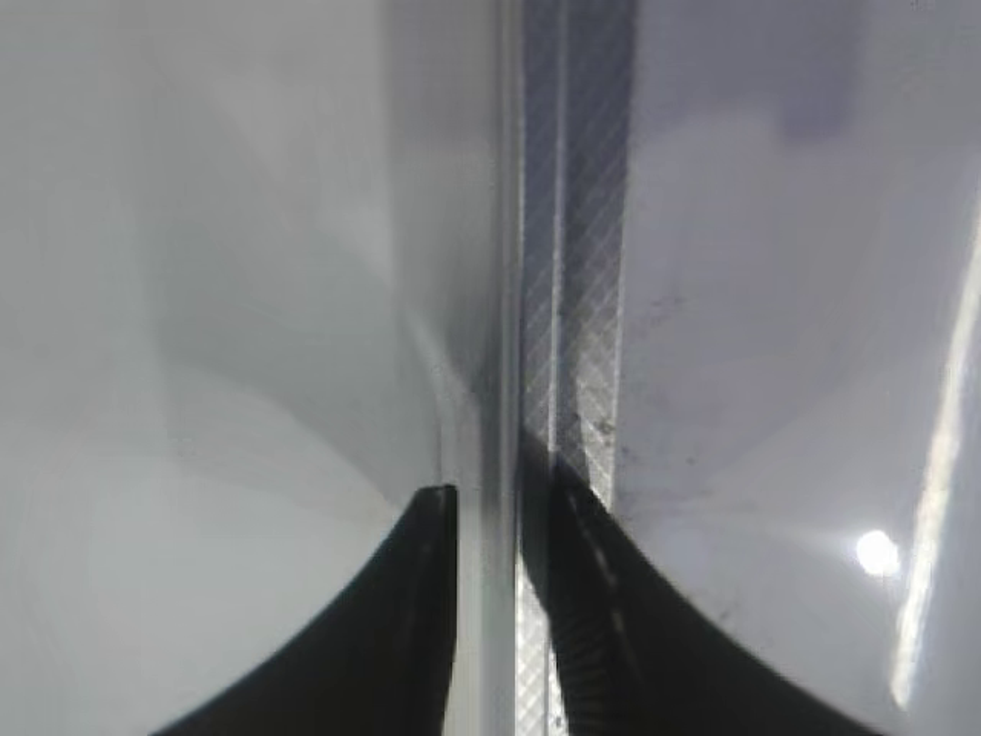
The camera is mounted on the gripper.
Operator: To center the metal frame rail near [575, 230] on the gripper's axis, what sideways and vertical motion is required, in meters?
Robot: right 0.010 m and up 0.051 m
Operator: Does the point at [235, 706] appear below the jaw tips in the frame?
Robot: yes
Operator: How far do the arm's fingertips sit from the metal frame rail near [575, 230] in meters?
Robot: 0.054 m
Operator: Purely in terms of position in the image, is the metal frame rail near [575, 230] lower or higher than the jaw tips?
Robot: higher
